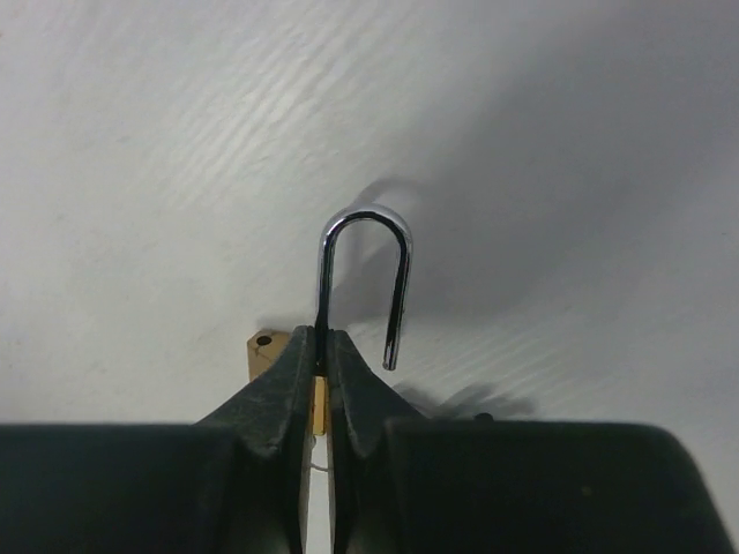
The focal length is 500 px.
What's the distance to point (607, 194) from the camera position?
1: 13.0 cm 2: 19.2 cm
1
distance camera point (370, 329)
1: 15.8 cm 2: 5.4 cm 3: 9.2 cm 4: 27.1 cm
1
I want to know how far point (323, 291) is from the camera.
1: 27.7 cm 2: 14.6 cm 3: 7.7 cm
2
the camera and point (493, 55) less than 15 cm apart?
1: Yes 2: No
1
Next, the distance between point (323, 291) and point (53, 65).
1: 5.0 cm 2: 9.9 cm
2
